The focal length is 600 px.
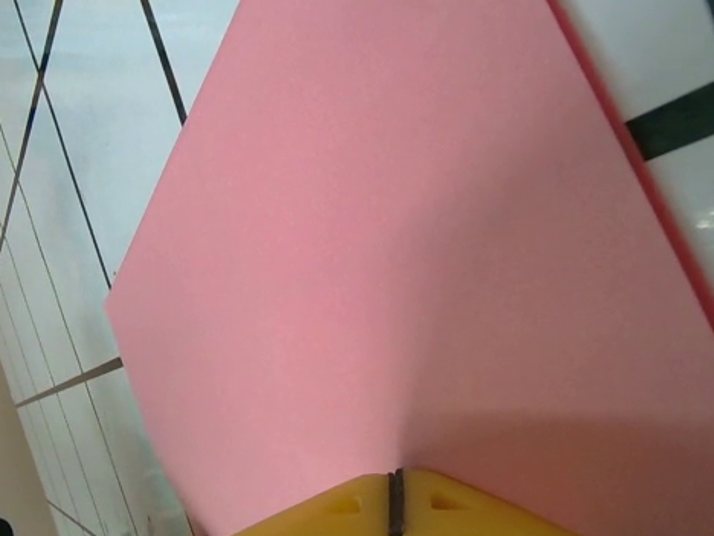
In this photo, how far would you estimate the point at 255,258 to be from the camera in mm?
117

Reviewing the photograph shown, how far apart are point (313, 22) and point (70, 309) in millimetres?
227

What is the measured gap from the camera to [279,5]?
91 millimetres

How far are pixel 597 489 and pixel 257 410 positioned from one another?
85 mm

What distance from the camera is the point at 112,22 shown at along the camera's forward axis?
0.146 m

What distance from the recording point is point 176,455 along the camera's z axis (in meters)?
0.196

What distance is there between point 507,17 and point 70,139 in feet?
0.580

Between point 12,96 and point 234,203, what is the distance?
0.189 meters

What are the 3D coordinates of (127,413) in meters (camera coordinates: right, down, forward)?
(-0.089, 0.057, 0.237)

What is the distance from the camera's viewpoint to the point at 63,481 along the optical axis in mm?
466

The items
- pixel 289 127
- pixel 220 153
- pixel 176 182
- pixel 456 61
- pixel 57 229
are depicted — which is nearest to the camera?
pixel 456 61

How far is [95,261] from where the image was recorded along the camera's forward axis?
8.48 inches

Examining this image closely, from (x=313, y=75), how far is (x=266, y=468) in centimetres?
9.1

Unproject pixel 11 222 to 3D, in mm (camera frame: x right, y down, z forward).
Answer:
(-192, -25, 343)

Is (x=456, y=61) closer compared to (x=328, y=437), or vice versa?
(x=456, y=61)

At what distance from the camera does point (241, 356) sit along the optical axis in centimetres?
13.4

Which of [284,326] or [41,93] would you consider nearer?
[284,326]

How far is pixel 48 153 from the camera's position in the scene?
0.760 feet

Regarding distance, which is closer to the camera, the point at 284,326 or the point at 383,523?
the point at 383,523

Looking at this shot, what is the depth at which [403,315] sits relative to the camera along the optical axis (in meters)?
0.085

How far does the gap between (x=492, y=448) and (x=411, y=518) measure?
0.55 inches

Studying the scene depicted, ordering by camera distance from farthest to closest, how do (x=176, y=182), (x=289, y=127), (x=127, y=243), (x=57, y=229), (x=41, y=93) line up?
1. (x=57, y=229)
2. (x=41, y=93)
3. (x=127, y=243)
4. (x=176, y=182)
5. (x=289, y=127)

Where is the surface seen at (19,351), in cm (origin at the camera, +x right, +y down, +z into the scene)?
(-25.9, 6.5, 47.1)
